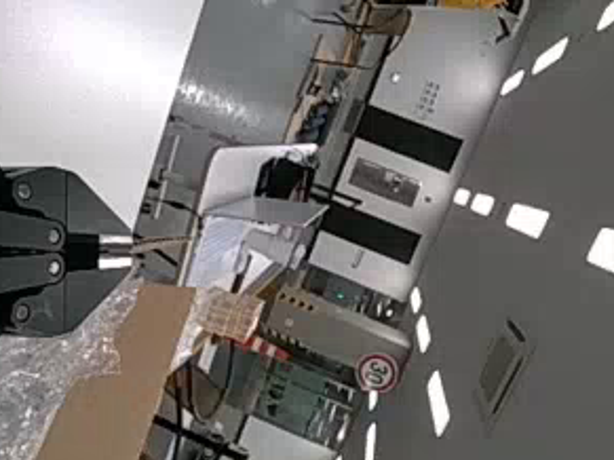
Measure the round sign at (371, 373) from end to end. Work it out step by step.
Actual span: about 43.8 cm
Edge pixels: (357, 373), (397, 373)
Apparent span = 397 - 357 = 40 px
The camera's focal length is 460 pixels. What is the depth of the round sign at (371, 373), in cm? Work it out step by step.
Depth = focal length * actual span / apparent span = 460 * 43.8 / 40 = 503.7 cm
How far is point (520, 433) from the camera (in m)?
3.415
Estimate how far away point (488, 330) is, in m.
4.942
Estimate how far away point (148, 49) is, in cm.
44.2
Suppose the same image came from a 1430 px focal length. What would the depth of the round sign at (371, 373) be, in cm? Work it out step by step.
Depth = focal length * actual span / apparent span = 1430 * 43.8 / 40 = 1565.8 cm
